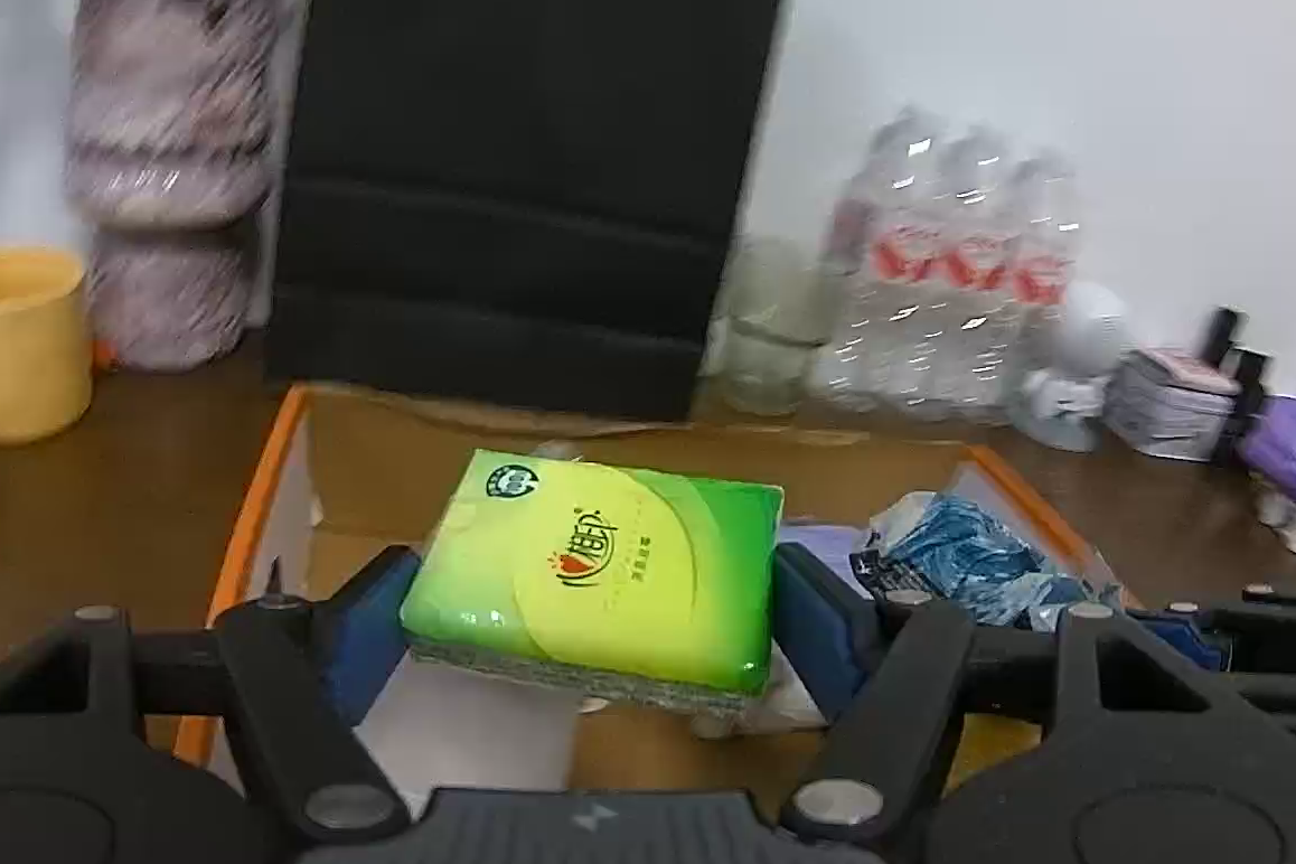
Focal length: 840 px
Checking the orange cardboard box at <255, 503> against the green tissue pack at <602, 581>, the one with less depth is the green tissue pack.
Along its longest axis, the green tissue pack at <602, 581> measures 61 millimeters.
